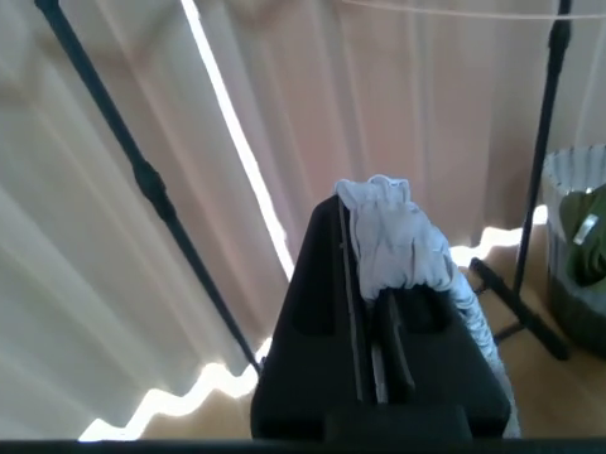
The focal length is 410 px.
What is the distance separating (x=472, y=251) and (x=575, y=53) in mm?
632

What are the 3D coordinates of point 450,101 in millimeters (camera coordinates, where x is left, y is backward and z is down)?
(-344, -950, -295)

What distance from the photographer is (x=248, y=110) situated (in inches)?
29.24

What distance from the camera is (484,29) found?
86.4 cm

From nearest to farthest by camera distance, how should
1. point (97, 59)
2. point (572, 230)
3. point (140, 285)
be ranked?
point (97, 59) < point (572, 230) < point (140, 285)

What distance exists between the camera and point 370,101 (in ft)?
2.88

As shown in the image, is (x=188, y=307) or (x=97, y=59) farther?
(x=188, y=307)

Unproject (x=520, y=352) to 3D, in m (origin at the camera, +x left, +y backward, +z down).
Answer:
(-0.600, -1.108, 0.346)

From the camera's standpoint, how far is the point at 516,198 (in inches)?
49.28

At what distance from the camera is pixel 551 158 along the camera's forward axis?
978mm

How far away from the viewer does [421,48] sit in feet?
2.65

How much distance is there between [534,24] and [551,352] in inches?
32.71

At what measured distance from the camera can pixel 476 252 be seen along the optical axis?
1.35 metres

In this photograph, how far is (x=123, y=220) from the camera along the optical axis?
32.99 inches

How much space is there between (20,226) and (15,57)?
11.54 inches

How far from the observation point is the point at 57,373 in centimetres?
102.8

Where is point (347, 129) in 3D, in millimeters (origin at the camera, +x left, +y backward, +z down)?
(-95, -869, -208)

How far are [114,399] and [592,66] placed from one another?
62.23 inches

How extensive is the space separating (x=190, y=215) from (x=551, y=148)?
40.47 inches

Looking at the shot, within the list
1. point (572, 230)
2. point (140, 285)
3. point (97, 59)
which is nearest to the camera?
point (97, 59)

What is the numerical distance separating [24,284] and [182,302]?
328 mm

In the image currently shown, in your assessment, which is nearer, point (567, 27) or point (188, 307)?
point (567, 27)

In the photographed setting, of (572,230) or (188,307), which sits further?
(188,307)
